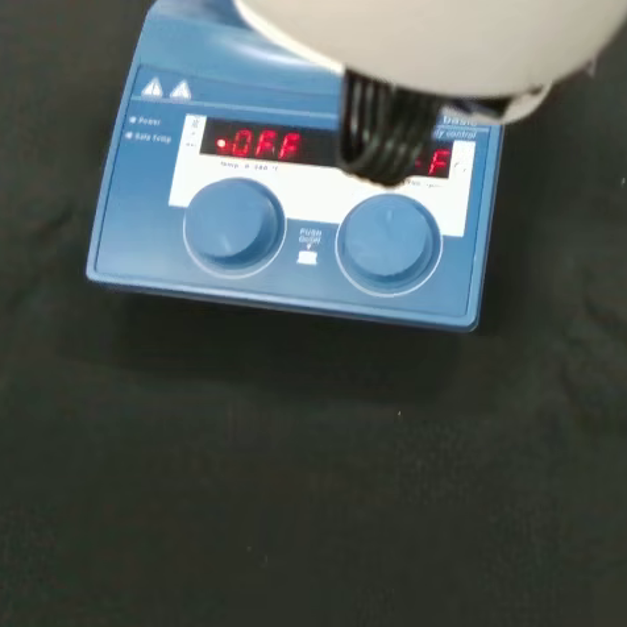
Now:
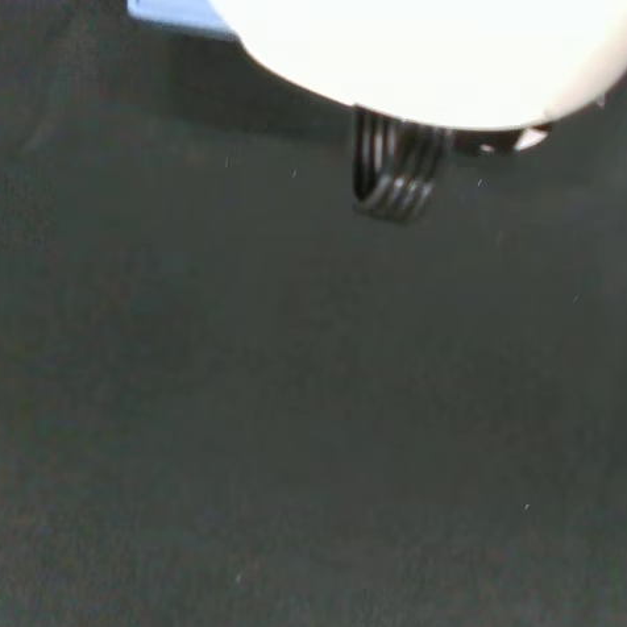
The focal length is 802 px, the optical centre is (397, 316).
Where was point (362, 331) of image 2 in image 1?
[292, 560]
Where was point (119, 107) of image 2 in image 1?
[71, 361]
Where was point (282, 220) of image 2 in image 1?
[217, 456]
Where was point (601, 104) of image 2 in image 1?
[503, 341]
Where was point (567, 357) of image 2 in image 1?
[490, 577]
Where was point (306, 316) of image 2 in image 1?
[237, 549]
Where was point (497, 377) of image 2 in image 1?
[424, 601]
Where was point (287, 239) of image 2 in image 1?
[222, 474]
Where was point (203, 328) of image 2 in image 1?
[136, 567]
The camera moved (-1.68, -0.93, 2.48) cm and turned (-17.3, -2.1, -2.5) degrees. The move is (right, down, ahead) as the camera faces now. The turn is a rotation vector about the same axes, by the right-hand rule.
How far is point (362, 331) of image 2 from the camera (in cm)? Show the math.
In image 1: (292, 560)
Lens distortion: small
With the camera's turn undone = (292, 560) rotated by (17.3, 2.1, 2.5) degrees = (321, 306)
Parallax in x = 321 - 362 = -41 px
Pixels from centre = 321 - 397 = -76 px
Depth = (focal length * move right - pixels from centre * move ahead) / parallax = (802 * (-1.68) - (-76) * 2.48) / (-41) = (-1347.36 - (-188.48)) / (-41) = -1158.88 / (-41) = 28.3 cm
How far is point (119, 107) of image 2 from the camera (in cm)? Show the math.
In image 1: (71, 361)
Lens distortion: small
With the camera's turn undone = (71, 361) rotated by (17.3, 2.1, 2.5) degrees = (99, 102)
Parallax in x = 99 - 119 = -20 px
Pixels from centre = 99 - 397 = -298 px
Depth = (focal length * move right - pixels from centre * move ahead) / parallax = (802 * (-1.68) - (-298) * 2.48) / (-20) = (-1347.36 - (-739.04)) / (-20) = -608.32 / (-20) = 30.4 cm
